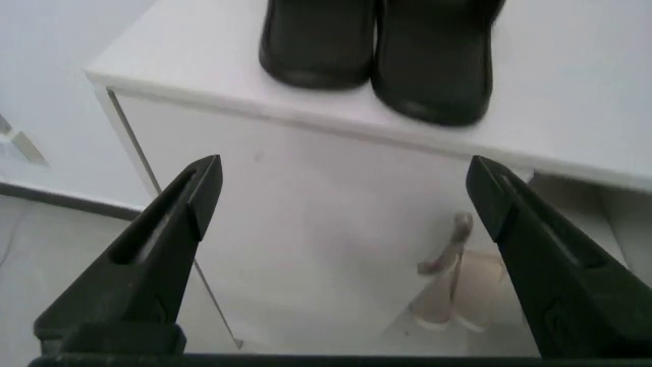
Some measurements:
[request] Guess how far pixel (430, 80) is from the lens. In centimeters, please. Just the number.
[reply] 19.2
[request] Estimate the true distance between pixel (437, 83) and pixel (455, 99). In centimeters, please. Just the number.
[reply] 1.4
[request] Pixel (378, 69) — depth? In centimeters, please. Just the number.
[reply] 19.7
